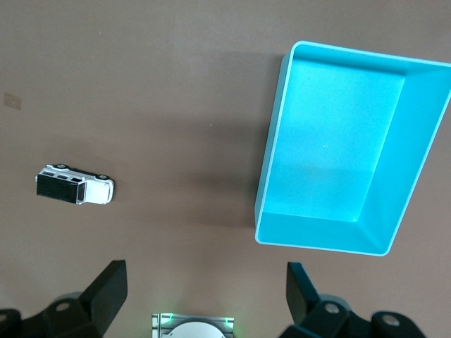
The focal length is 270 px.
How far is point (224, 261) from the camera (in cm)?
59.7
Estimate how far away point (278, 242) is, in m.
0.468
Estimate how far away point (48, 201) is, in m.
0.547
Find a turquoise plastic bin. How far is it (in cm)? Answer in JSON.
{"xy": [357, 114], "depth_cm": 49.3}
